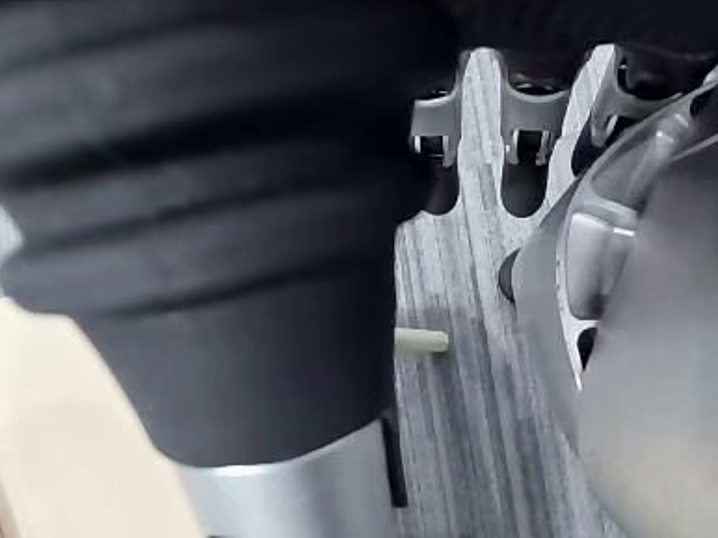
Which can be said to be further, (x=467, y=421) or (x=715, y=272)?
(x=467, y=421)

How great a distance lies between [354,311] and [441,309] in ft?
1.941

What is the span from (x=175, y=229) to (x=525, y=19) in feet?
0.164

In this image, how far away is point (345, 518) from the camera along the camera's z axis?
6.6cm

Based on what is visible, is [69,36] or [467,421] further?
[467,421]

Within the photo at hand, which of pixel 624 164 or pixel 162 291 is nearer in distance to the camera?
pixel 162 291

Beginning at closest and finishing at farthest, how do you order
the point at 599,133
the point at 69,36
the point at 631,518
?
1. the point at 69,36
2. the point at 631,518
3. the point at 599,133

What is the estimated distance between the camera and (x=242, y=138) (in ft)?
0.188

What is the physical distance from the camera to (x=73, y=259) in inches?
2.28

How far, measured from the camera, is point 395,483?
7.4cm

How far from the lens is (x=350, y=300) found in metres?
0.062

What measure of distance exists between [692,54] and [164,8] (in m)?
0.076

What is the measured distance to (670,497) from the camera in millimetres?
63

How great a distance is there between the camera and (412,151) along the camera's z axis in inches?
2.69

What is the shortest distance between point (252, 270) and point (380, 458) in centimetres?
3.0

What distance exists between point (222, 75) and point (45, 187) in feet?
0.065

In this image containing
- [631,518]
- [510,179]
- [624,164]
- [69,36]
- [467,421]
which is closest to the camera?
[69,36]

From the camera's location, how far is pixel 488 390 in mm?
603

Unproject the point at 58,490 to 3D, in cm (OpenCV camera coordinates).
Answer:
(-14.6, 10.9, 28.4)

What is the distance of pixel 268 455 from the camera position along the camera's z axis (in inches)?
2.59

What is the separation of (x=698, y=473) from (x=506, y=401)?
0.558m

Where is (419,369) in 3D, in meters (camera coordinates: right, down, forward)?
(0.070, 0.117, 0.649)

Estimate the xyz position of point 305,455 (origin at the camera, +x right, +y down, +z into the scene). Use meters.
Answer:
(-0.006, 0.021, 0.064)
